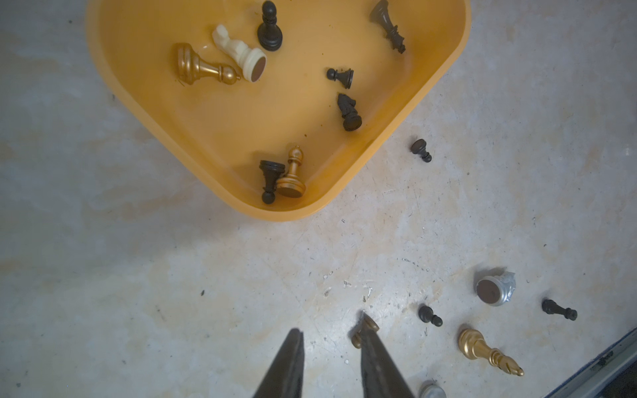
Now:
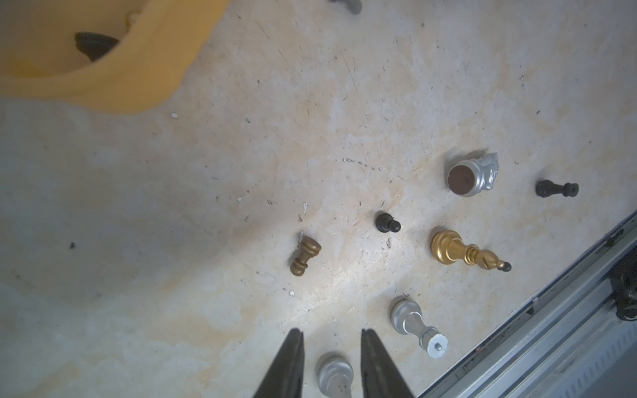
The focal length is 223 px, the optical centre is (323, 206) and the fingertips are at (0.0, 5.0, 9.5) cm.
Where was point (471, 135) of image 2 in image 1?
[495, 255]
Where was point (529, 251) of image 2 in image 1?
[536, 358]
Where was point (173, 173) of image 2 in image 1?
[285, 250]
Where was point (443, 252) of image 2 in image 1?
[469, 349]
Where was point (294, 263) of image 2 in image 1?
[355, 336]
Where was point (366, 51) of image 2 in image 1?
[429, 186]
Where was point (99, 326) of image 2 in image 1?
[199, 363]
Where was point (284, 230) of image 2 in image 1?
[351, 306]
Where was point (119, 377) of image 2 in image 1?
out of view
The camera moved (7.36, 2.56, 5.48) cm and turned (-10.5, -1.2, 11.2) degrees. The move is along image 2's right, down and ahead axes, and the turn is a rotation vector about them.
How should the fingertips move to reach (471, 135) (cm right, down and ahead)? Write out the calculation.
Same point in image 1: (495, 255)
Lens distortion: small, but non-square pixels can throw off triangulation
Depth ≈ 20.2 cm
Right of the camera ≈ 13.4 cm
Down from the camera ≈ -6.0 cm
Offset = (right, down, depth) - fingertips = (13.4, -6.0, 20.2) - (0.0, 5.0, 9.5) = (13.4, -11.0, 10.7) cm
Is that point where the fingertips would close? no
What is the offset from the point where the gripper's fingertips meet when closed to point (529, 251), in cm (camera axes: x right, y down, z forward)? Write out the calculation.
Same point in image 1: (536, 358)
Lens distortion: small
Without the rotation = (536, 358) rotated by (10.5, 1.2, -11.2) degrees = (547, 267)
Disparity in x = 547 - 529 = 18 px
Pixels from centre = 547 - 323 = 224 px
Depth = (focal length * move right - pixels from centre * move ahead) / disparity = (223 * 7.36 - 224 * 5.48) / 18 = (1641.28 - 1227.52) / 18 = 413.76 / 18 = 23.0 cm
Right of the camera ≈ 21.3 cm
Down from the camera ≈ 4.2 cm
Offset = (right, down, depth) - fingertips = (21.3, 4.2, 23.0) - (0.0, 5.0, 9.5) = (21.3, -0.8, 13.5) cm
Is that point where the fingertips would close? no
